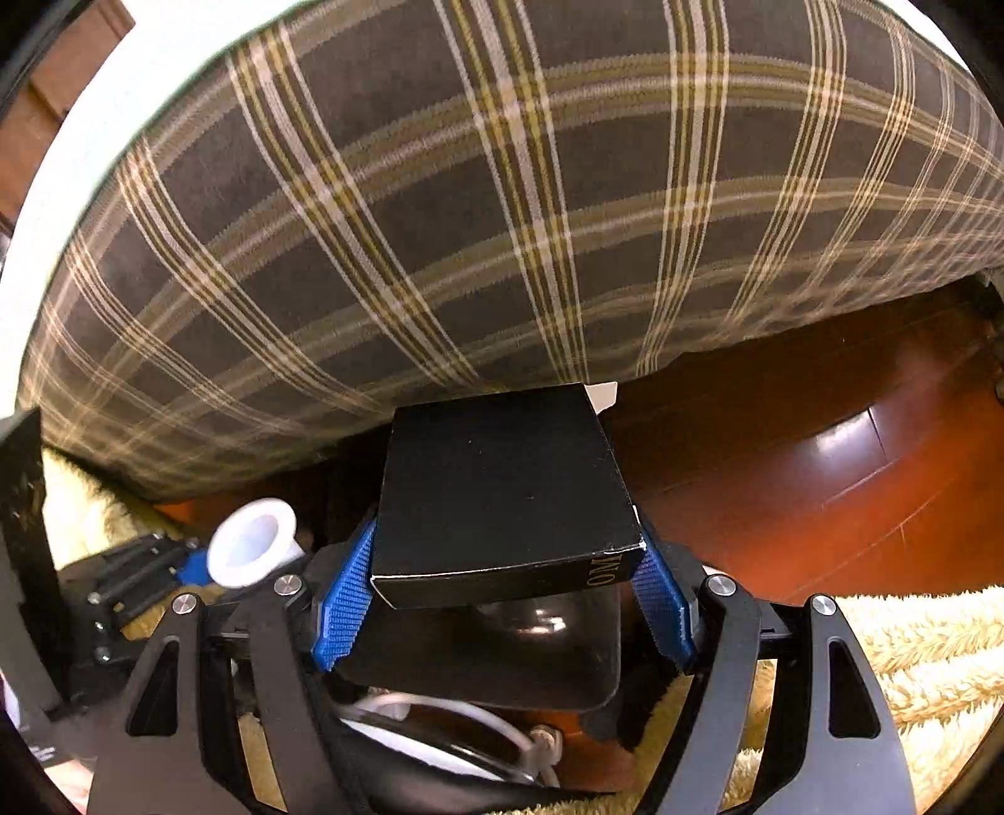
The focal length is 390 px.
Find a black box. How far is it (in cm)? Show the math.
Pixel: (503, 499)
Edge pixels: (378, 512), (622, 482)
Apparent span = √((622 − 378)² + (512 − 482)²) = 246 px
Actual span ≈ 6.9 cm
Distance = focal length × actual span ÷ apparent span = 390 × 6.9 ÷ 246 = 10.9 cm
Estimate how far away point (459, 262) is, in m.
0.08
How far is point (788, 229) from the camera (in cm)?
8.3
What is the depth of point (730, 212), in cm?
7.8
